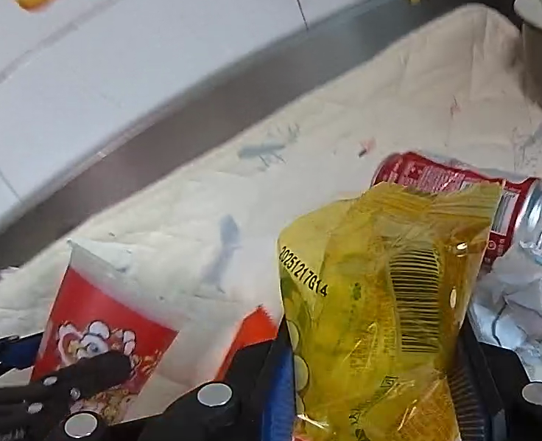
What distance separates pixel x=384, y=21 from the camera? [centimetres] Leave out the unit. 41.1
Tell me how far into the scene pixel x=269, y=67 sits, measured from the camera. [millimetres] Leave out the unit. 397
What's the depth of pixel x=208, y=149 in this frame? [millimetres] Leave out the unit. 413
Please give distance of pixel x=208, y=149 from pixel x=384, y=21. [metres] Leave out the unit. 0.213
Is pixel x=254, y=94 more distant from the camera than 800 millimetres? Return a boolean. False
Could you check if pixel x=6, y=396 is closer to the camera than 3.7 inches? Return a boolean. False
